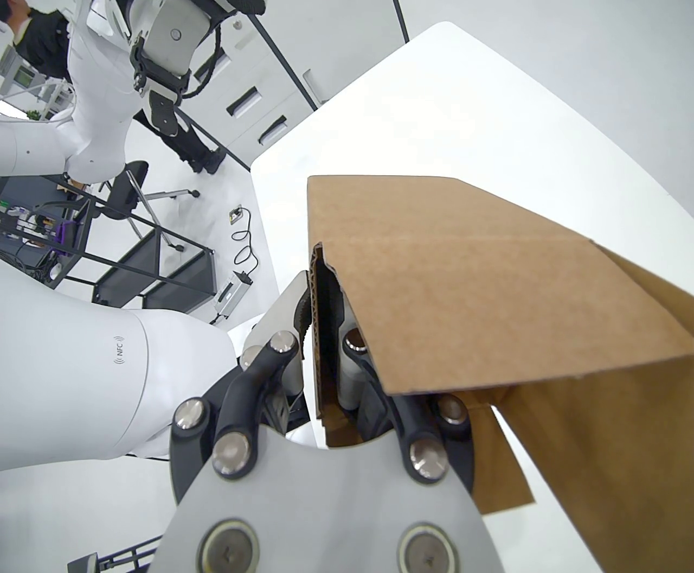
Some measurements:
Input: Estimate how far from the lens the point at column 304, row 169 is. Answer in cm. Reply in plain English.
Output: About 61.1cm.
Input: Estimate how far from the lens the point at column 130, row 529 is. Answer in cm. Reply in plain English.
Output: About 142.6cm.
Input: Estimate how far from the lens the point at column 567, row 74 is. Answer in cm. Reply in plain English.
Output: About 98.8cm.
Input: Estimate how far from the lens the point at column 114, row 509 is. Answer in cm. Reply in plain English.
Output: About 152.6cm.
Input: Estimate how far from the lens the point at column 523, row 519 is. Answer in cm. Reply in plain English.
Output: About 27.9cm.
Input: Estimate how far from the lens the point at column 290, row 337 is. Answer in cm. Reply in plain English.
Output: About 9.2cm.
Input: How far is the point at column 304, row 169 located from the point at column 227, row 191 in cm? Reply in plain English.
Output: Best guess: 139.7cm.
